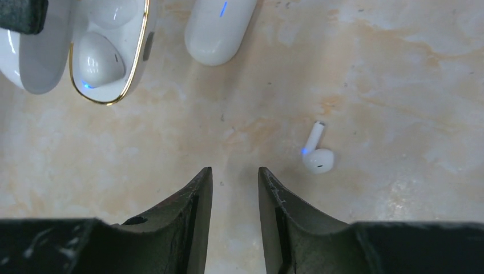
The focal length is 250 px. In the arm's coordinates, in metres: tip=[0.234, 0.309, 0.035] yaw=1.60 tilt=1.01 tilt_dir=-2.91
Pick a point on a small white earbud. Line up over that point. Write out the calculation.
Small white earbud: at (101, 65)
Where the gripper would land: (245, 172)
Error right in the image ~ -0.023 m
Error up in the image ~ 0.039 m
Image right, in the arm's axes = (cos(yaw), sin(yaw)) = (cos(1.60), sin(1.60)) = (-0.029, 1.000)
Image up, in the arm's axes = (-sin(yaw), cos(yaw)) = (-1.000, -0.029)
Move = error right * image right + error up * image up = -0.023 * (-0.029, 1.000) + 0.039 * (-1.000, -0.029) = (-0.038, -0.024) m
New position = tip + move = (0.234, 0.309) + (-0.038, -0.024) = (0.196, 0.285) m
Distance to move = sqrt((-0.038)**2 + (-0.024)**2) = 0.045 m
Lined up already (within 0.02 m)? 0.045 >= 0.02, so no
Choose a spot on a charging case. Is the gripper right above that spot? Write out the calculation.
Charging case: at (36, 54)
Where the gripper would land: (245, 172)
Error right in the image ~ -0.035 m
Error up in the image ~ 0.038 m
Image right, in the arm's axes = (cos(yaw), sin(yaw)) = (cos(1.60), sin(1.60)) = (-0.029, 1.000)
Image up, in the arm's axes = (-sin(yaw), cos(yaw)) = (-1.000, -0.029)
Move = error right * image right + error up * image up = -0.035 * (-0.029, 1.000) + 0.038 * (-1.000, -0.029) = (-0.037, -0.036) m
New position = tip + move = (0.234, 0.309) + (-0.037, -0.036) = (0.197, 0.273) m
Distance to move = sqrt((-0.037)**2 + (-0.036)**2) = 0.052 m
Lined up (within 0.02 m)? 0.052 >= 0.02, so no
